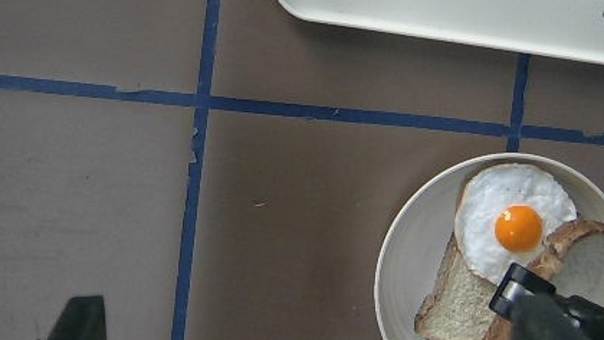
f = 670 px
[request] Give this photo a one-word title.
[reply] Breakfast
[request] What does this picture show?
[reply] A fried egg and bread sit in a round, pale dish on a brown surface marked with blue tape, with part of a white tray at the top and dark gripper parts at the bottom.
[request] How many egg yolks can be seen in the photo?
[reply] There is one egg yolk.
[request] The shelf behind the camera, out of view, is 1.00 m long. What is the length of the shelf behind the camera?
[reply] The shelf is 1.00 m long.
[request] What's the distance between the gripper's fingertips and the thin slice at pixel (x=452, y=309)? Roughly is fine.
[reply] 38 cm
